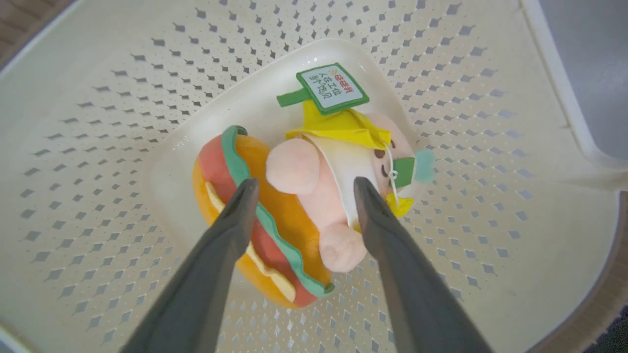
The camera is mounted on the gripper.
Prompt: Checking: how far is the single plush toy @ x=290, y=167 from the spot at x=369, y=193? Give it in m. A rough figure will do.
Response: Estimated: 0.06 meters.

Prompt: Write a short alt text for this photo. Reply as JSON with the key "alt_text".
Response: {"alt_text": "Two soft toys, one shaped like a hot dog, lying in a white perforated basket below two dark gripper fingers"}

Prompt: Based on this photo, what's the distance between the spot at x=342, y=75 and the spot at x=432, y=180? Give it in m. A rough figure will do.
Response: Approximately 0.12 meters.

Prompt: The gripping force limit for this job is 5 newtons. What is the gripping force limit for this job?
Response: 5 newtons

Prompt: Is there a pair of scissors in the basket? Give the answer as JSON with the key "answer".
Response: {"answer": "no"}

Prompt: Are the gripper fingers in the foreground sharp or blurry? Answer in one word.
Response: Blurry

